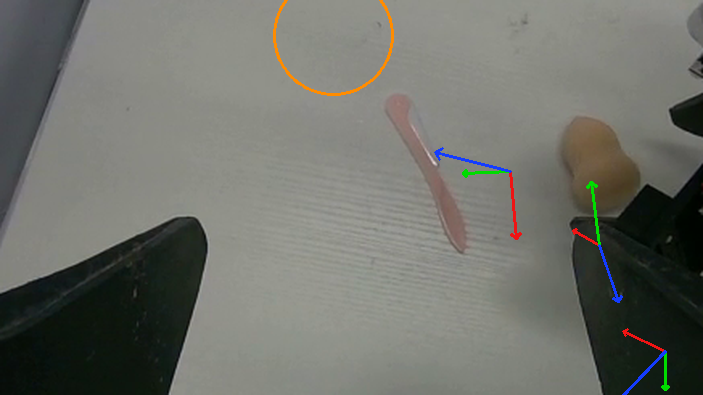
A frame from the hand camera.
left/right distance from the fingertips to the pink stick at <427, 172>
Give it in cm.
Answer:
1.4 to the right
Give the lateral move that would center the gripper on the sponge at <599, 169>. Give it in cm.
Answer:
11.0 to the right
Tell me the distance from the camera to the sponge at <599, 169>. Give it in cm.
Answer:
35.3
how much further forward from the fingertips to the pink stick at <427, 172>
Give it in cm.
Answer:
15.7
